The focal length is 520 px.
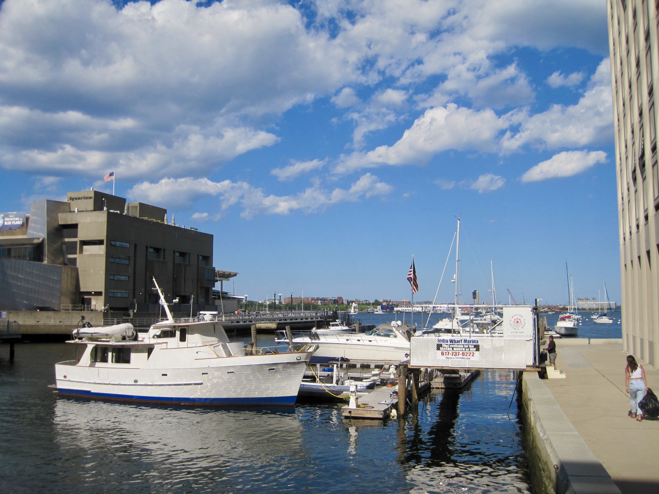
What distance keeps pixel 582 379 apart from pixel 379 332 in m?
23.4

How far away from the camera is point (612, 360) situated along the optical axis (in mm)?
25047

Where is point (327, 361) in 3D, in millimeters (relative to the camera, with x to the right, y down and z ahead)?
(-153, 8085, 36875)

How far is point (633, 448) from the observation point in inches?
403

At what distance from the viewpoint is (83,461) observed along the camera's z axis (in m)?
16.7

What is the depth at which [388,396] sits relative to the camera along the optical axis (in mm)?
24359

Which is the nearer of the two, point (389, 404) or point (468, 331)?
point (389, 404)

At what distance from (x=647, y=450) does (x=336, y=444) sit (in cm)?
1079

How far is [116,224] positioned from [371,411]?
64.2 metres

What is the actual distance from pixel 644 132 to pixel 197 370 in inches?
886

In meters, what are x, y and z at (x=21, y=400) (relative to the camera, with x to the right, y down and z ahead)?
(-15.34, 7.67, 26.14)

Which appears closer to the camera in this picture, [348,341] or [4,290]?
[348,341]

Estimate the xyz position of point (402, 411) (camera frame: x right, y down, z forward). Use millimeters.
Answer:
(3124, 7034, 22375)

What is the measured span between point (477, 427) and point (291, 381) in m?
8.64

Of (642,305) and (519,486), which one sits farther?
(642,305)

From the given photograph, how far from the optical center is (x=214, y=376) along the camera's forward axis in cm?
2497

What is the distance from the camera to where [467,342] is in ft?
67.6

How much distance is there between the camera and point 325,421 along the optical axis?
22.3 metres

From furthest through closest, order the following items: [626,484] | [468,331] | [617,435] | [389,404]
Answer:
[468,331] → [389,404] → [617,435] → [626,484]

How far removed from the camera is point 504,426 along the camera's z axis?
21.4 meters

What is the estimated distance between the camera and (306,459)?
667 inches

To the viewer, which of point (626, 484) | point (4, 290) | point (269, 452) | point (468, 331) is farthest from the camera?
point (4, 290)

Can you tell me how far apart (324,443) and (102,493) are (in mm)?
7642
